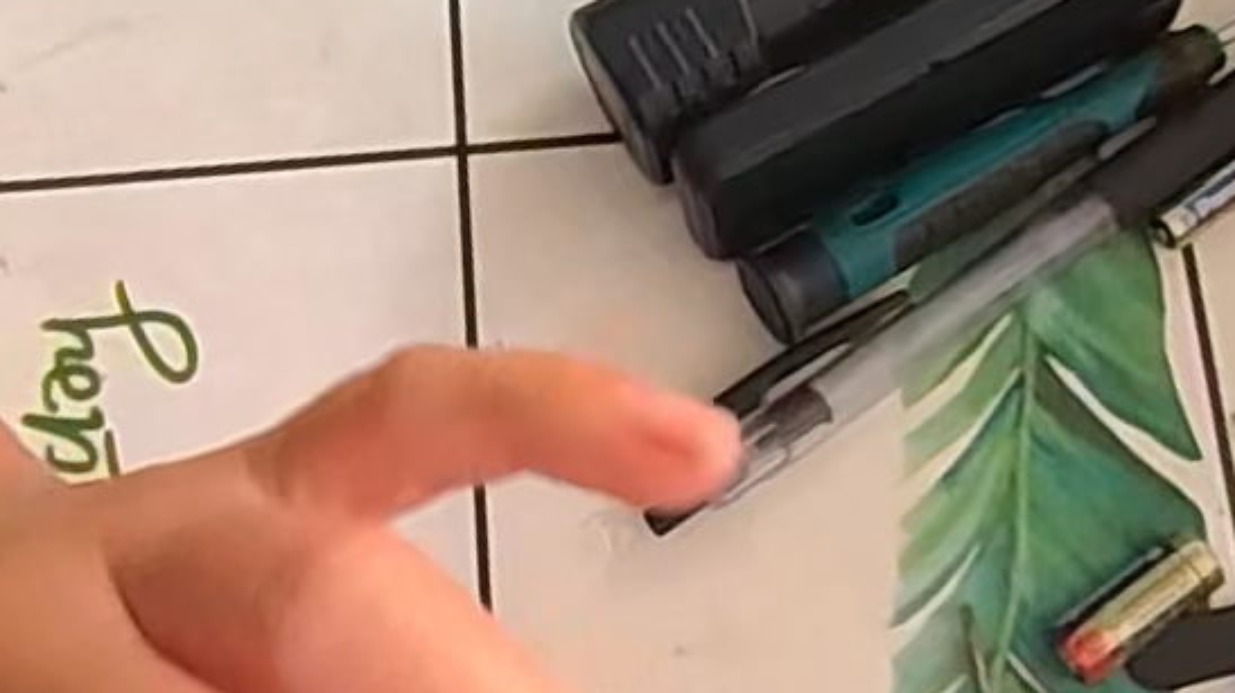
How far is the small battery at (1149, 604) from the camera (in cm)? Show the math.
Edges: (1064, 667), (1214, 552)
Real span ≈ 2.9 cm
Apparent span = sqrt((1214 - 1064)^2 + (667 - 552)^2) = 189 px
Focal length ≈ 1400 px
Depth = focal length * real span / apparent span = 1400 * 2.9 / 189 = 21.5 cm
